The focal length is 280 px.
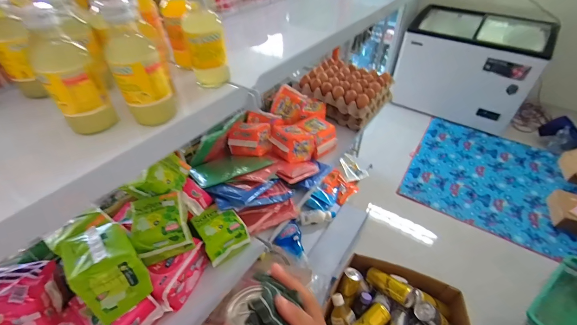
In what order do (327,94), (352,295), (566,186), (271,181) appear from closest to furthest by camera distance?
(271,181) < (352,295) < (327,94) < (566,186)

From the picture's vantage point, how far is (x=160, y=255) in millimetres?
517

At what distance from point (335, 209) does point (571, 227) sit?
149.8cm

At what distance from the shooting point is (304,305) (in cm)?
26.7

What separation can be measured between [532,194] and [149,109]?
8.018 ft

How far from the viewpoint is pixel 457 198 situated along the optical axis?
1890mm

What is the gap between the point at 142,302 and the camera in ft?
1.57

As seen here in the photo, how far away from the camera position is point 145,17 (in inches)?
16.50

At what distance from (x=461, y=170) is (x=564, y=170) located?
2.678 ft

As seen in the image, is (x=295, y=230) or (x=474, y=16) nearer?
(x=295, y=230)

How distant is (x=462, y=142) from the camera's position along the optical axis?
2342mm

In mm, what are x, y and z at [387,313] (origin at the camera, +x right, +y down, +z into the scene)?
(268, 406, 745)

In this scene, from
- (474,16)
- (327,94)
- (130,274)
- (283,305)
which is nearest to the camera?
(283,305)

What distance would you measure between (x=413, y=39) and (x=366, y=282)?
2.22 m

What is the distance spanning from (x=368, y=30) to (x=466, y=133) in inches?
65.14

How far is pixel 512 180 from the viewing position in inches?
79.44

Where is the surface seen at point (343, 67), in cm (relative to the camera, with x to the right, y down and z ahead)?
(22.0, -37.9, 109.8)

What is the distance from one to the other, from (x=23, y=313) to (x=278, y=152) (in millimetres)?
595

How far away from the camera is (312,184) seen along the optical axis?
763 millimetres

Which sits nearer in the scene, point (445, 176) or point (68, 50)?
point (68, 50)

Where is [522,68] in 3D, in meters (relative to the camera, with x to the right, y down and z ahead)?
(1.782, -0.718, 2.102)

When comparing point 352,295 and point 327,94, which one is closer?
point 352,295

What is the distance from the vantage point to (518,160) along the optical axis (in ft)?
7.17
